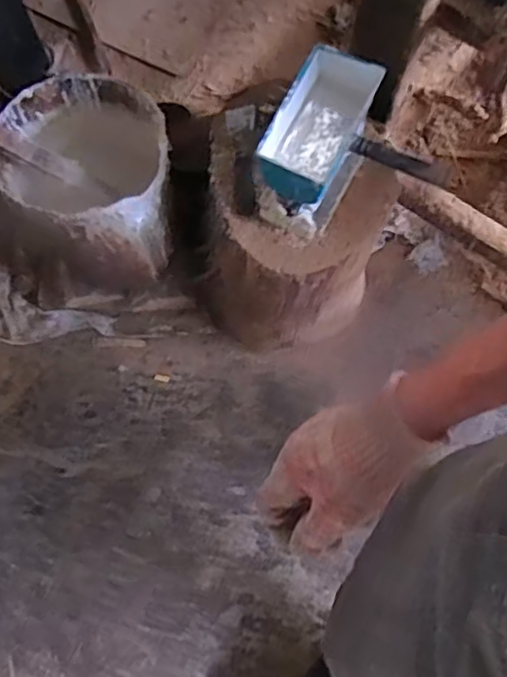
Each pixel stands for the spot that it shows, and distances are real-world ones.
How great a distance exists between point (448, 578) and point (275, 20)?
1589 mm

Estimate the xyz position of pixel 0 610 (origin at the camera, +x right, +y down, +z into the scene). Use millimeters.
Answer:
(-488, 522, 1249)

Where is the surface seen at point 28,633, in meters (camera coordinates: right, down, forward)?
(-0.428, 0.559, 1.236)

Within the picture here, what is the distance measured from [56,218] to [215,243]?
32.5 cm

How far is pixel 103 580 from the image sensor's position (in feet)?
4.118

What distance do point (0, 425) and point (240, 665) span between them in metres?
0.679

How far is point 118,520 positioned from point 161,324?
0.408m

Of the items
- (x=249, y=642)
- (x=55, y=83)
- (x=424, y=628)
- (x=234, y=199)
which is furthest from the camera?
(x=249, y=642)

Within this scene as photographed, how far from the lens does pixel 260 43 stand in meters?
1.625

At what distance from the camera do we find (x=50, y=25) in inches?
65.38

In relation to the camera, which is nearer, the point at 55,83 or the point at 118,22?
the point at 55,83

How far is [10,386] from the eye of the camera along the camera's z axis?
1367mm

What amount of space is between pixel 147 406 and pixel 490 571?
35.90 inches

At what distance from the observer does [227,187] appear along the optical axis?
0.990 m

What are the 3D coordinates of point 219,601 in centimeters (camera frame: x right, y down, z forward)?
(-6.4, 49.7, 122.8)

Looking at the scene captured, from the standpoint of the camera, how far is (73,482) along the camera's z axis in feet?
4.296

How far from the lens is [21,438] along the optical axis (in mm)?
1340

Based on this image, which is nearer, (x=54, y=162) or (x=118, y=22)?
(x=54, y=162)

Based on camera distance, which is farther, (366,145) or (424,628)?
(366,145)

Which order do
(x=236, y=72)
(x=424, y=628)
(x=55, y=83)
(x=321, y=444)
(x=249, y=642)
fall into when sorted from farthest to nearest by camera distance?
(x=236, y=72) > (x=249, y=642) > (x=55, y=83) > (x=424, y=628) > (x=321, y=444)

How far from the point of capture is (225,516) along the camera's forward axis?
1.279m

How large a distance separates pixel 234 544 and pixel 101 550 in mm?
262

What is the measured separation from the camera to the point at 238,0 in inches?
67.59
